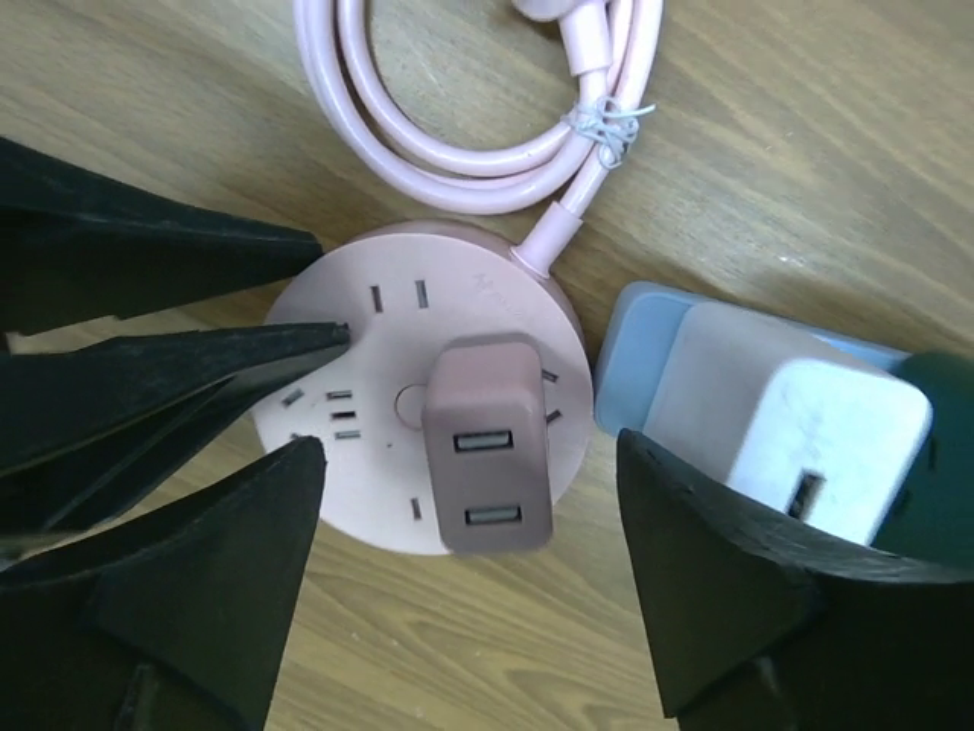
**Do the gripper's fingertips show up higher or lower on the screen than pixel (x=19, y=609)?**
Higher

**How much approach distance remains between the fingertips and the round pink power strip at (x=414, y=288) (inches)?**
Approx. 1.7 inches

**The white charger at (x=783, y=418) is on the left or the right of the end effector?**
Right

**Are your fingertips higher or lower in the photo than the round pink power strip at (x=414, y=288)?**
Lower

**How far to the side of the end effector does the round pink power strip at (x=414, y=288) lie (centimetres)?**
Left: 1.6 centimetres

